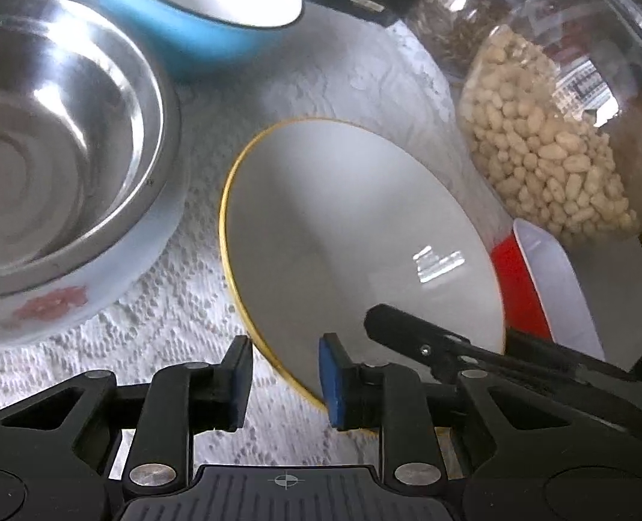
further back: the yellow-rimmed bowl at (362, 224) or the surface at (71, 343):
yellow-rimmed bowl at (362, 224)
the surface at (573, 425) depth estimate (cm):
7.1
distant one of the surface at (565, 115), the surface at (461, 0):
surface at (461, 0)
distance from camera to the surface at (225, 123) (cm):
27.3
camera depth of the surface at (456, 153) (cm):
41.4
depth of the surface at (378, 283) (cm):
22.7
